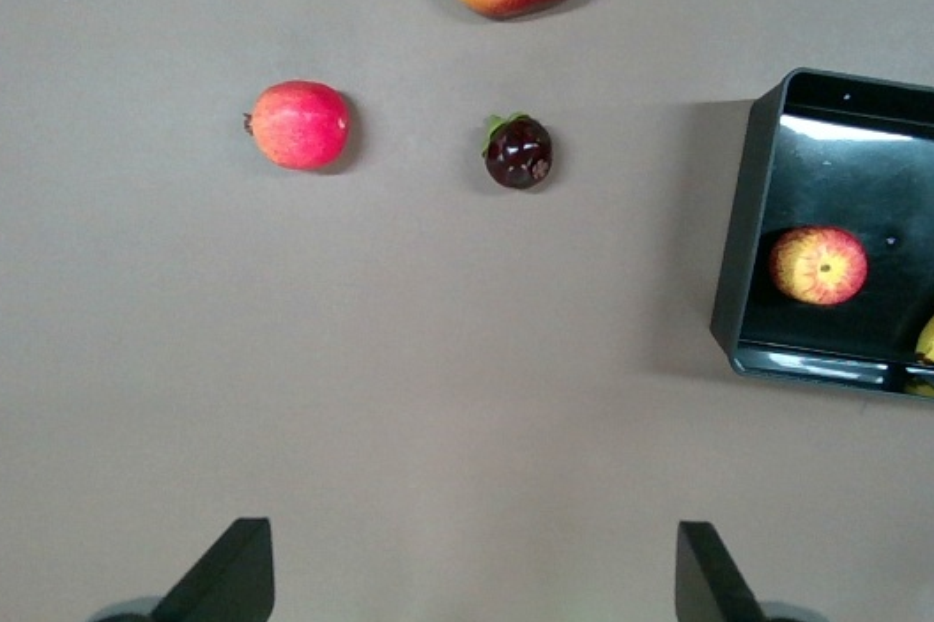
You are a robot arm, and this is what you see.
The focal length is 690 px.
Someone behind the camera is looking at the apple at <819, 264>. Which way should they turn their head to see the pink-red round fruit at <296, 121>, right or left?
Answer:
left
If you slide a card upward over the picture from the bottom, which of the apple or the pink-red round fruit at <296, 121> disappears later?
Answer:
the pink-red round fruit
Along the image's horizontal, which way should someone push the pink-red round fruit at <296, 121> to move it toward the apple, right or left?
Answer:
right
